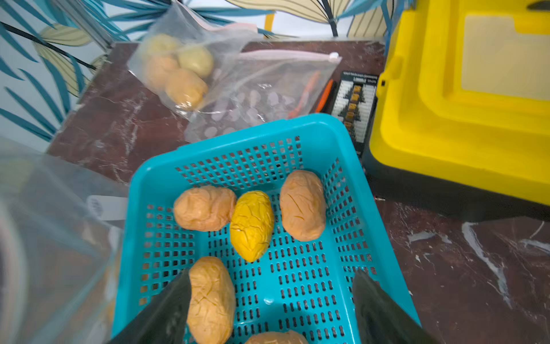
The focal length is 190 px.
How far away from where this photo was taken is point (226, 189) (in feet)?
0.924

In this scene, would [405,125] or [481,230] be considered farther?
[481,230]

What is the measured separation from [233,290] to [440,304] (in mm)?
247

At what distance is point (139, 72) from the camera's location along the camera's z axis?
425mm

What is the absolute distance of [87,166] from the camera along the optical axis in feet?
1.333

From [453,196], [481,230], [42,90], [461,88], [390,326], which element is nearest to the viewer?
[390,326]

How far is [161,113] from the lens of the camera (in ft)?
1.385

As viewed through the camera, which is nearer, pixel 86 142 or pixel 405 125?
pixel 405 125

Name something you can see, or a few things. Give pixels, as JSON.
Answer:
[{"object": "basket", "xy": [238, 131]}]

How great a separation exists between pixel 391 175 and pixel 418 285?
6.24 inches

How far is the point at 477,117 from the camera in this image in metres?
0.117

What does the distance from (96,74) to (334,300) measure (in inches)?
28.83

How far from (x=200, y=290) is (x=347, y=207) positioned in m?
0.189

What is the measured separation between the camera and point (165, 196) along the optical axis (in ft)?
0.861

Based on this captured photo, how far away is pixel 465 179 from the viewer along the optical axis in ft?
0.463

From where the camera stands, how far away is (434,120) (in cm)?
12.7

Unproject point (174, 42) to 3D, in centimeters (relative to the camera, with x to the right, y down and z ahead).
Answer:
(-20.2, -24.9, 40.5)

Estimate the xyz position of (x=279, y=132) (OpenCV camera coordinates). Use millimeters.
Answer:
(11, -41, 230)
